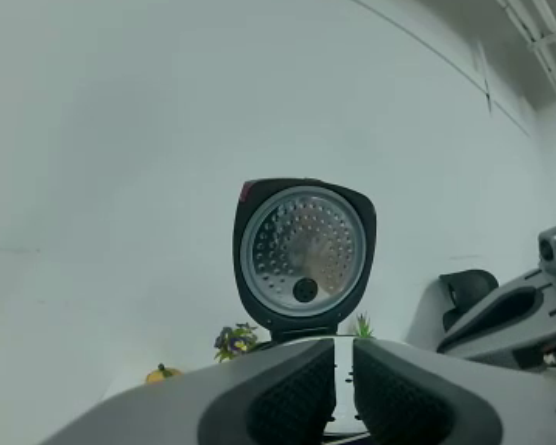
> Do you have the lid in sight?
yes
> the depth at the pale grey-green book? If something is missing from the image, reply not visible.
not visible
